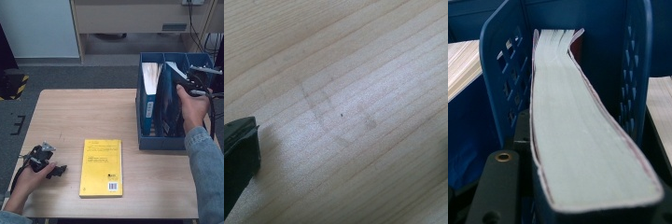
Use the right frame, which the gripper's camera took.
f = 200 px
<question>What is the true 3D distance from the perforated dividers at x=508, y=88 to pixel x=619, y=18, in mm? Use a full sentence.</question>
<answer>In the real scene, the perforated dividers at x=508, y=88 and pixel x=619, y=18 are separated by 103 mm, point to point.</answer>
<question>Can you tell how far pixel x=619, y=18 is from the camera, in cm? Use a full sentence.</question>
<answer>Seen from the camera, pixel x=619, y=18 lies at a depth of 16.4 cm.</answer>
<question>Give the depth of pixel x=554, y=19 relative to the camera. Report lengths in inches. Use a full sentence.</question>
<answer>Pixel x=554, y=19 lies at roughly 6.7 in from the camera.</answer>
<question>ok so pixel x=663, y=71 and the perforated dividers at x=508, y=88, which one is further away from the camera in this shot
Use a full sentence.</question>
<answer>Between pixel x=663, y=71 and the perforated dividers at x=508, y=88, the object deeper in the scene is pixel x=663, y=71.</answer>
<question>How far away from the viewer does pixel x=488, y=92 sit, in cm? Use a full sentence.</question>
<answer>Measured from the camera, pixel x=488, y=92 is 11.5 cm away.</answer>
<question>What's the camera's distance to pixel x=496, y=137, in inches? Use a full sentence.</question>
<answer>In camera coordinates, pixel x=496, y=137 has a depth of 6.7 in.</answer>
